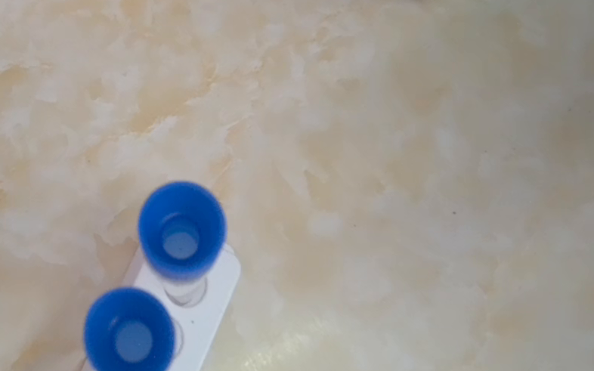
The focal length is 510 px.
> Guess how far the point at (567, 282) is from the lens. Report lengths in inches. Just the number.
11.9
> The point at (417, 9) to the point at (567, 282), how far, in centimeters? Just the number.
14.9
